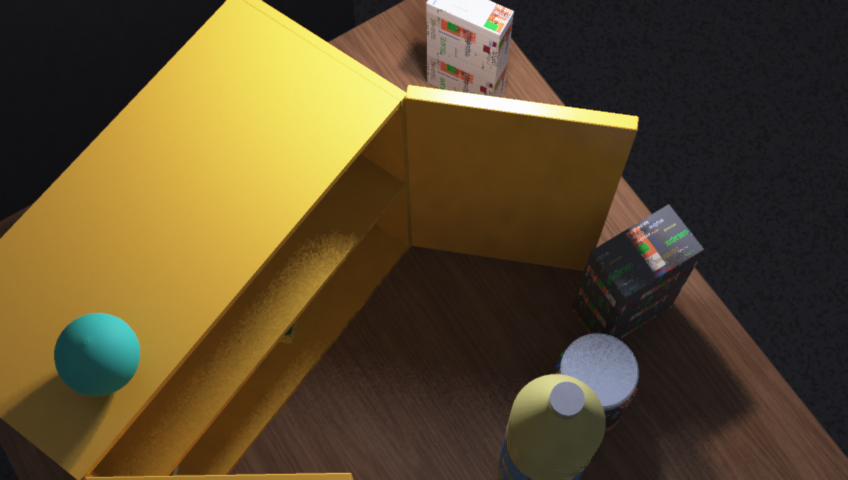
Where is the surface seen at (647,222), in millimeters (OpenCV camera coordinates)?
(234, -18, 1176)

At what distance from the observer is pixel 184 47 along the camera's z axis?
3.465 ft

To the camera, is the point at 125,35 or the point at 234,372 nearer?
the point at 234,372

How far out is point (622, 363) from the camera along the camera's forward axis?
1181mm

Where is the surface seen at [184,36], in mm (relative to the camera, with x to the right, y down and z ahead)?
(-403, -342, 1891)

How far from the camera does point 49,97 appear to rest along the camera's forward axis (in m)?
1.82

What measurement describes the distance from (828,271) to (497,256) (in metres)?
1.18

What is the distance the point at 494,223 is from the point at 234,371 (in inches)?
13.33

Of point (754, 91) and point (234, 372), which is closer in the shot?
point (234, 372)

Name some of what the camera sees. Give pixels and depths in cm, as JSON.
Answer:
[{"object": "box", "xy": [636, 274], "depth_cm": 115.3}]

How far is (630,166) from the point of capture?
2371 millimetres

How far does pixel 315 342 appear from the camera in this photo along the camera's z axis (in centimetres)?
130.7

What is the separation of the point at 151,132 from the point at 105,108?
3.158ft

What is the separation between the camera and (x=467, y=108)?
1.03 meters

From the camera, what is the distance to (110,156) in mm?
1012

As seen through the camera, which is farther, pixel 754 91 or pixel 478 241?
pixel 754 91

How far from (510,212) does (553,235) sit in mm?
68

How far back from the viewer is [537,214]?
4.001 ft
